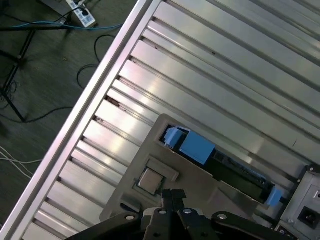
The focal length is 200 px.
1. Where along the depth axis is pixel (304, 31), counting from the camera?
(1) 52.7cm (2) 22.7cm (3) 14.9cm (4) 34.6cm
(4)
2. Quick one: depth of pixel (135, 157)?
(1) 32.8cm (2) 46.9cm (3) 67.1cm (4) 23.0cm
(1)
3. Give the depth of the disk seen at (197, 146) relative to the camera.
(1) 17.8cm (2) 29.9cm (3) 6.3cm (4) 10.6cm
(1)
